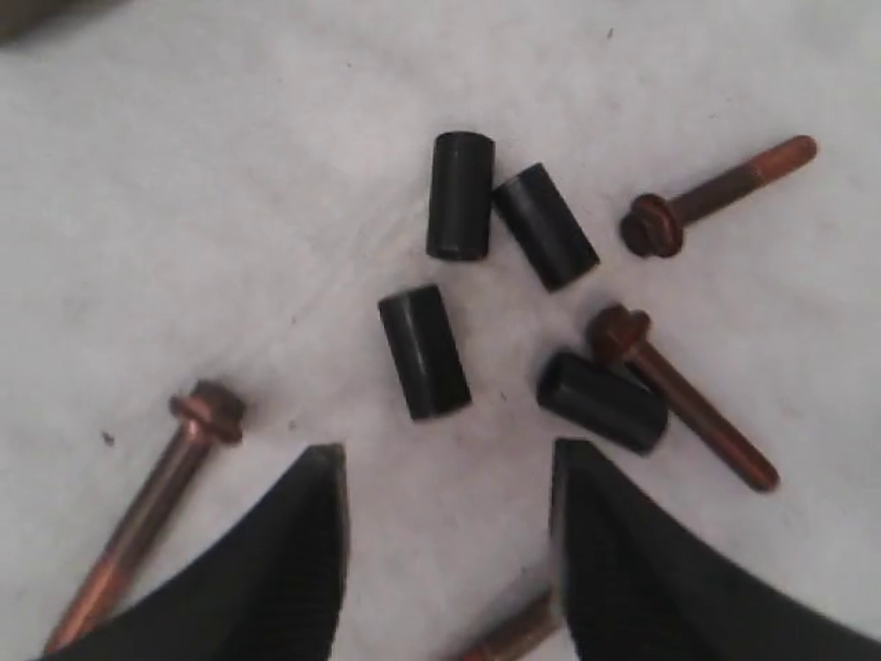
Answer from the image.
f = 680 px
Measured across, the black sleeve at pixel <423, 351> comes to 0.017 m.
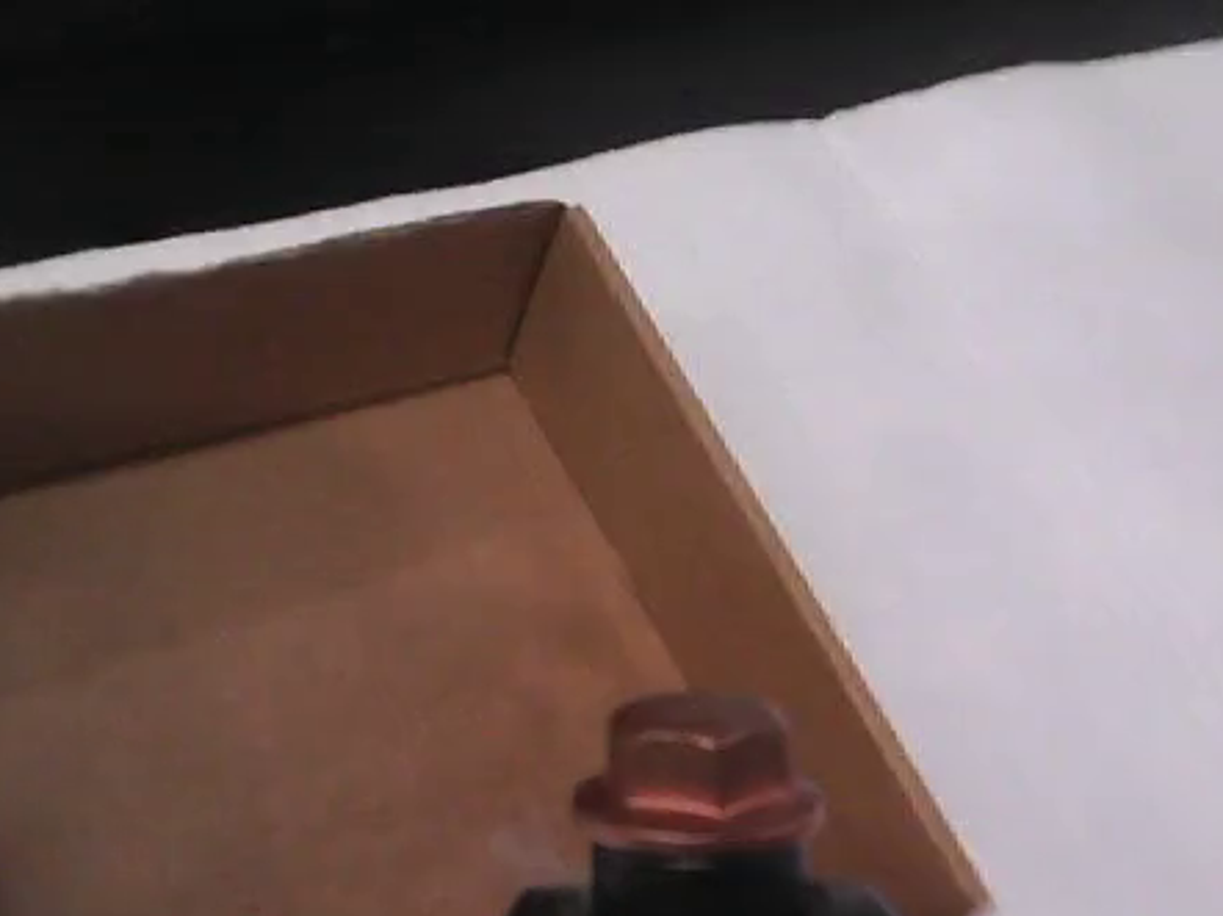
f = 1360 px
Measured across, the copper bolt at pixel <695, 776> comes to 0.016 m.
